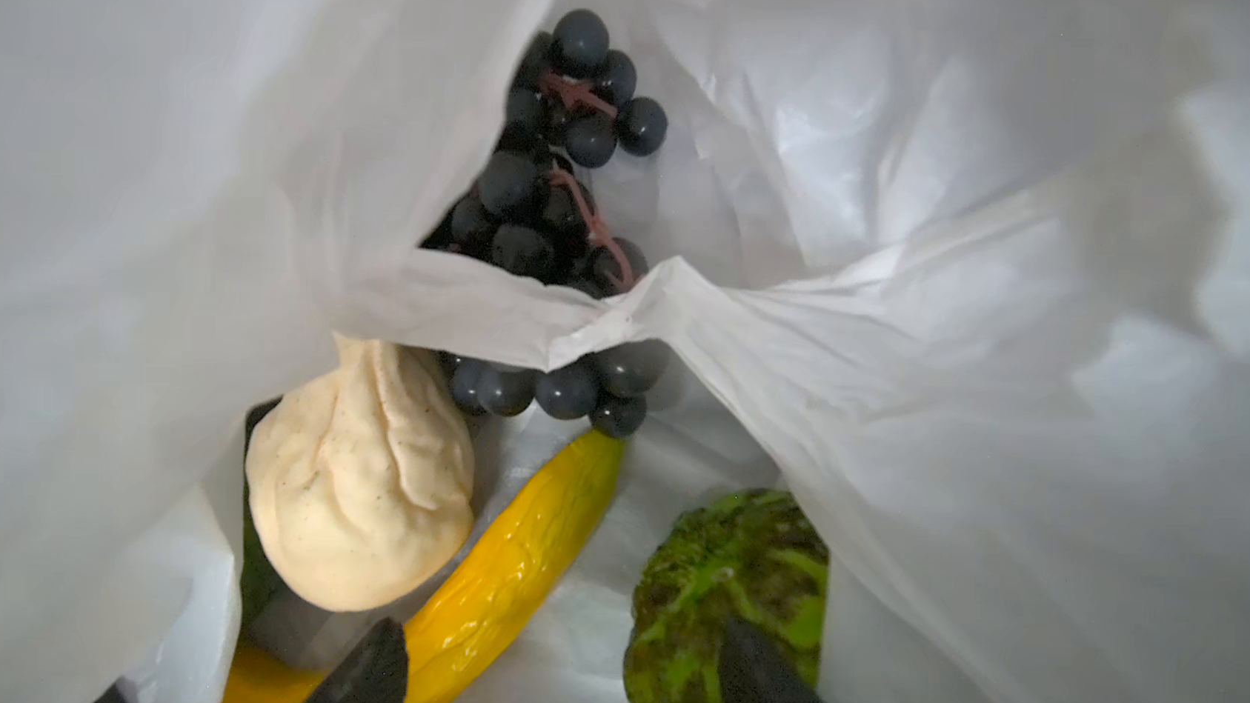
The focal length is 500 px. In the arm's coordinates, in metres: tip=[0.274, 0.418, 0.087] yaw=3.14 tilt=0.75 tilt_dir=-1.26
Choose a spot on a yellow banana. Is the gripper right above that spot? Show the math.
Yellow banana: at (516, 567)
Where the gripper would land: (626, 572)
Gap right in the image ~ -0.028 m
Gap up in the image ~ 0.005 m
Image right, in the arm's axes = (cos(yaw), sin(yaw)) = (cos(3.14), sin(3.14)) = (-1.000, 0.002)
Image up, in the arm's axes = (-sin(yaw), cos(yaw)) = (-0.002, -1.000)
Move = gap right * image right + gap up * image up = -0.028 * (-1.000, 0.002) + 0.005 * (-0.002, -1.000) = (0.028, -0.005) m
Goal = tip + move = (0.274, 0.418) + (0.028, -0.005) = (0.302, 0.413) m
Distance to move = sqrt(0.028**2 + (-0.005)**2) = 0.028 m
Lined up (within 0.02 m)? 0.028 >= 0.02, so no
